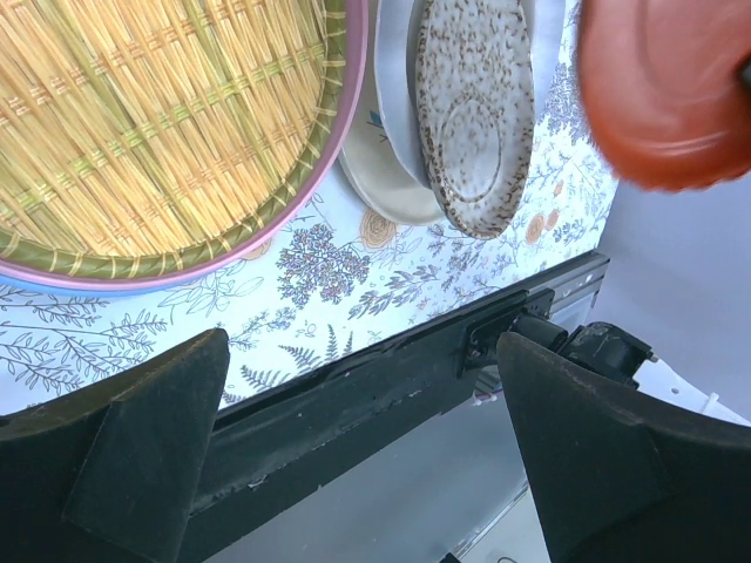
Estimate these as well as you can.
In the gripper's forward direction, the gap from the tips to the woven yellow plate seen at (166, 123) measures nine centimetres.
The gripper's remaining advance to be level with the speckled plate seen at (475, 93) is twenty centimetres.
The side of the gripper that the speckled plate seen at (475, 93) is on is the right.
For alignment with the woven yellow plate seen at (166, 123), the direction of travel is left.
